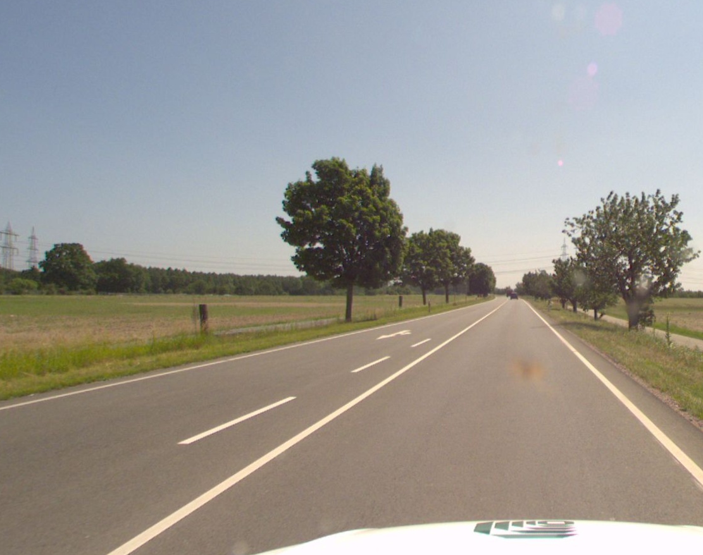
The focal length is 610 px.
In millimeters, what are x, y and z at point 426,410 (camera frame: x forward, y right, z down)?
(8125, 1031, 1737)

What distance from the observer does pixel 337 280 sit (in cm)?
3804

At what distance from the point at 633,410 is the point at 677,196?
22.1 metres

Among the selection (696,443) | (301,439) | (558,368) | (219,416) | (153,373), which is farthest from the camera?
(153,373)

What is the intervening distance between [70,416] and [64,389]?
10.4 ft

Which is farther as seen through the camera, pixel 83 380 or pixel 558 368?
pixel 83 380

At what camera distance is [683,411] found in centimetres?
693

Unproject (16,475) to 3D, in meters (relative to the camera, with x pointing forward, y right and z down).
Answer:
(6.27, -2.76, 1.70)

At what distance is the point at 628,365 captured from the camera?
11.2 metres

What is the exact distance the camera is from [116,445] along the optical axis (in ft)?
23.7

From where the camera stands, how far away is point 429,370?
40.7 ft

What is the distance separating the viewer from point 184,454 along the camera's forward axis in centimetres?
654

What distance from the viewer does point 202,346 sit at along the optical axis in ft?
64.7

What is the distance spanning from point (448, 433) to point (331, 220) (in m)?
32.1

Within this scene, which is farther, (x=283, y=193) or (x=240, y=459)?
(x=283, y=193)

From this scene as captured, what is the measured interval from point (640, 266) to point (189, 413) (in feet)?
84.2

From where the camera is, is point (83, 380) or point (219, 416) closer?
point (219, 416)

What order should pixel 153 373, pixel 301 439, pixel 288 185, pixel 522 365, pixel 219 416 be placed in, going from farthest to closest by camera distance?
pixel 288 185 → pixel 153 373 → pixel 522 365 → pixel 219 416 → pixel 301 439

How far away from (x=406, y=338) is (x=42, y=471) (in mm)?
15875

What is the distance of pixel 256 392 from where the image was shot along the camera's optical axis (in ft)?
34.1

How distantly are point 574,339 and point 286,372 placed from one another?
9667 mm

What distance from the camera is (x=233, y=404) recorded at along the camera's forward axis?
9.42 meters

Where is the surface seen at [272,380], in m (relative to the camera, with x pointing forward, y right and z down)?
(11.97, -1.29, 1.85)
